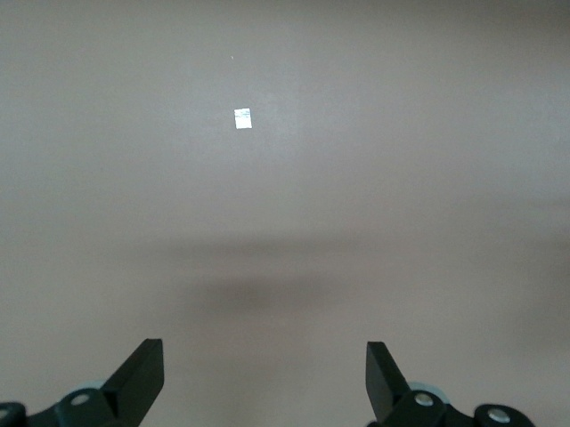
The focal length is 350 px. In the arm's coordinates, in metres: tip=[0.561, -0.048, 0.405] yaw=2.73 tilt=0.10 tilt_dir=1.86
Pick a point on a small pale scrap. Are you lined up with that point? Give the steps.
Small pale scrap: at (242, 115)
Where the gripper would land: (265, 215)
Offset right in the picture ≈ -0.030 m
Offset up in the picture ≈ 0.158 m
Picture right, in the arm's axes = (cos(yaw), sin(yaw)) = (cos(2.73), sin(2.73)) = (-0.916, 0.400)
Picture up, in the arm's axes = (-sin(yaw), cos(yaw)) = (-0.400, -0.916)
Move = offset right × picture right + offset up × picture up = -0.030 × (-0.916, 0.400) + 0.158 × (-0.400, -0.916) = (-0.036, -0.157) m
New position = tip + move = (0.561, -0.048) + (-0.036, -0.157) = (0.525, -0.205) m
Distance to move = √((-0.036)² + (-0.157)²) = 0.161 m
Lined up (within 0.02 m)? 0.161 ≥ 0.02, so no
